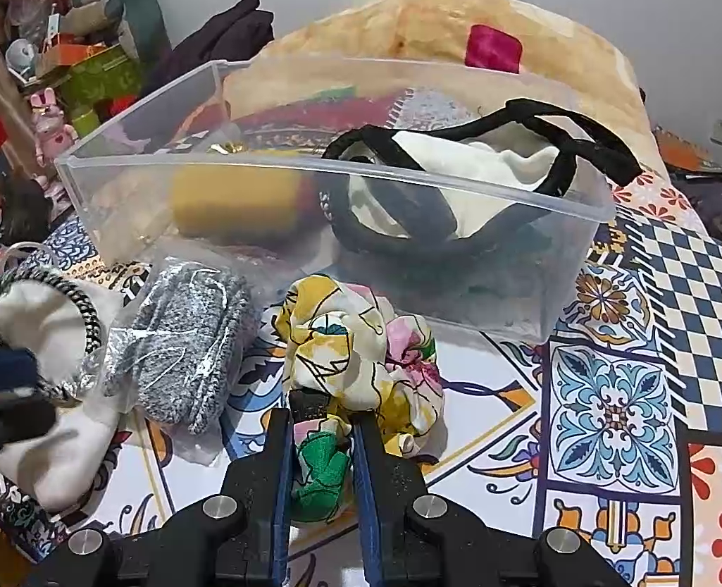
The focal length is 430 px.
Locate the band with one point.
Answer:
(48,303)

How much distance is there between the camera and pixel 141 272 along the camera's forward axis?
230mm

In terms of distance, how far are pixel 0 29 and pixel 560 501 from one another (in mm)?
2401

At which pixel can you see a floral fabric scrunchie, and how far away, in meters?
(365,353), 0.117 meters

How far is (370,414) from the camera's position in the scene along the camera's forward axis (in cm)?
11.0

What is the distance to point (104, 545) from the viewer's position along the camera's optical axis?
0.058m

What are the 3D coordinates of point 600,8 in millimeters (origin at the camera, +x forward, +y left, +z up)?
(1022, -794, 920)

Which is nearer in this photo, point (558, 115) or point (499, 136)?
point (558, 115)

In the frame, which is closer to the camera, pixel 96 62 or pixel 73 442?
pixel 73 442

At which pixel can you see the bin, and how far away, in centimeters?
(575, 244), 14.0 centimeters

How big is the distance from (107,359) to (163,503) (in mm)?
58

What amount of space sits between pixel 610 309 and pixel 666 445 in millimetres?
77

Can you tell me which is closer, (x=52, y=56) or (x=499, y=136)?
(x=499, y=136)

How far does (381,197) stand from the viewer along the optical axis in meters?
0.152

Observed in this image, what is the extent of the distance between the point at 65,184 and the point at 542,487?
0.265m

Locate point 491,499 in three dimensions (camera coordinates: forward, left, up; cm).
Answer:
(13.3, -4.6, -7.0)

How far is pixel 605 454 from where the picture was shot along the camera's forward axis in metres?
0.144

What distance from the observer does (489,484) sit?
0.138 meters

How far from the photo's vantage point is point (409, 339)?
0.438 feet

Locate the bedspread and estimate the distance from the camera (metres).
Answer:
(611, 415), 0.156 metres

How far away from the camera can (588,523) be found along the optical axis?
124mm
